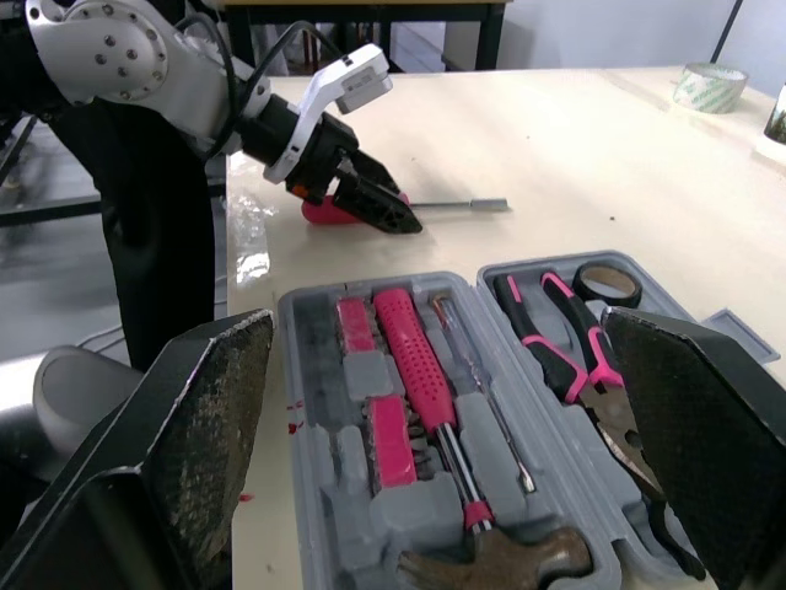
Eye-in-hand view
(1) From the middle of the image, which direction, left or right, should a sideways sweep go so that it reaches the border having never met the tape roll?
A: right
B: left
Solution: B
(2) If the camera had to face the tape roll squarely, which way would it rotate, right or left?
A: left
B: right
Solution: B
